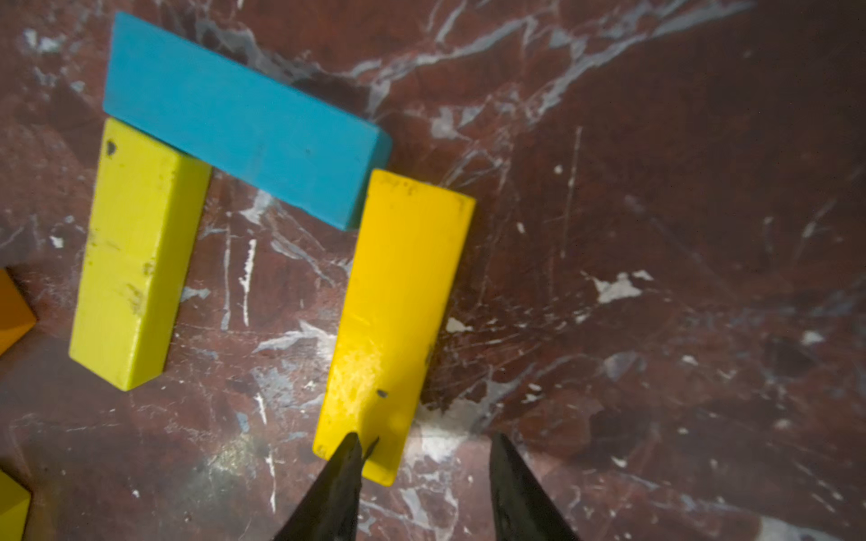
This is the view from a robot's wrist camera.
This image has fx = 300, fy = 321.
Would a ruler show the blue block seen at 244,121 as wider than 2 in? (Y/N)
N

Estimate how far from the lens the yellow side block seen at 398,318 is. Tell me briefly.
Its depth is about 3.6 in.

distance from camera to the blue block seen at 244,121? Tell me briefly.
Somewhere near 3.6 in.

